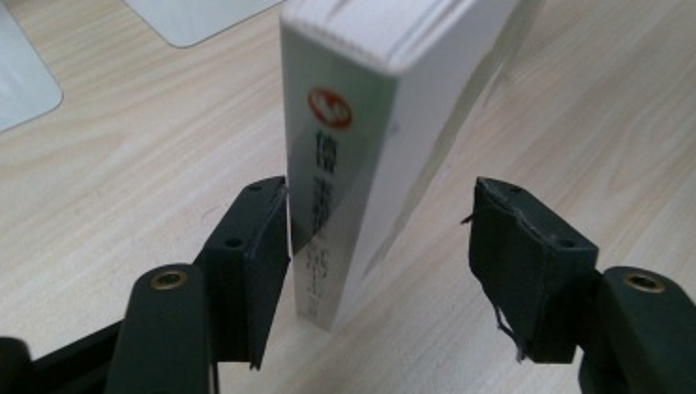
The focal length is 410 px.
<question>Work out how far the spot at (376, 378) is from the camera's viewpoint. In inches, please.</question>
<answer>5.8</answer>
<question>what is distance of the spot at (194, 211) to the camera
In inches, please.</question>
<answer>6.8</answer>
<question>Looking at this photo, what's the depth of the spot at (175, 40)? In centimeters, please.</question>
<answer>22.1</answer>
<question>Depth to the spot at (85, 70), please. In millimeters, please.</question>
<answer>205</answer>
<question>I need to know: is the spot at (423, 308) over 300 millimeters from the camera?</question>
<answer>No</answer>
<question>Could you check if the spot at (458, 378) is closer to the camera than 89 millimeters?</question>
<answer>No</answer>
